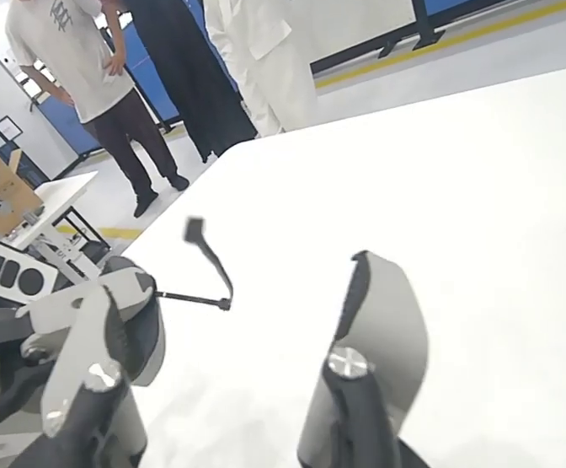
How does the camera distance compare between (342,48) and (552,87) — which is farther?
(342,48)

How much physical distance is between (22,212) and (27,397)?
1.580 metres

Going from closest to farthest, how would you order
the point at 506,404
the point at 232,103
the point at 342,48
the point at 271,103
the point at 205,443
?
the point at 506,404, the point at 205,443, the point at 271,103, the point at 232,103, the point at 342,48

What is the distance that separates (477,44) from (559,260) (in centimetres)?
211.7

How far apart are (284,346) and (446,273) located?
130 mm

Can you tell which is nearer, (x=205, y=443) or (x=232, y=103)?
(x=205, y=443)

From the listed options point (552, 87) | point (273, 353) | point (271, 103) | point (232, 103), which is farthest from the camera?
point (232, 103)

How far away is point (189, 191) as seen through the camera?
2.242 ft

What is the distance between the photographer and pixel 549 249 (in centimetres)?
27.2

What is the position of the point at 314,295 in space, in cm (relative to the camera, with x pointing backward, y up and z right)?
(-33.3, -5.4, 2.8)

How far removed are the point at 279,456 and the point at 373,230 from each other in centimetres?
21.6

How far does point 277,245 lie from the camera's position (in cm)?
42.0

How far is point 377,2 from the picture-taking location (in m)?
2.352

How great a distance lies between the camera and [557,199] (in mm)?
303

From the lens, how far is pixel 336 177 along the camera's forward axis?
1.562 feet

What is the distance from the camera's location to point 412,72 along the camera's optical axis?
2167 mm

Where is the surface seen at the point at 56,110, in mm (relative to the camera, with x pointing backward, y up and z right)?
(-4258, 1393, -2553)

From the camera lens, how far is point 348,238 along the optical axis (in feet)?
1.230

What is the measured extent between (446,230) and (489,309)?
8.7 cm

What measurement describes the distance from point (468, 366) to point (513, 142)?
230 millimetres

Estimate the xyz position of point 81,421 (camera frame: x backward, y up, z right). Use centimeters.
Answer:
(-6.9, -3.8, -4.0)

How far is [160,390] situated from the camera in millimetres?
319

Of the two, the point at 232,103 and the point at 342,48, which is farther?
the point at 342,48
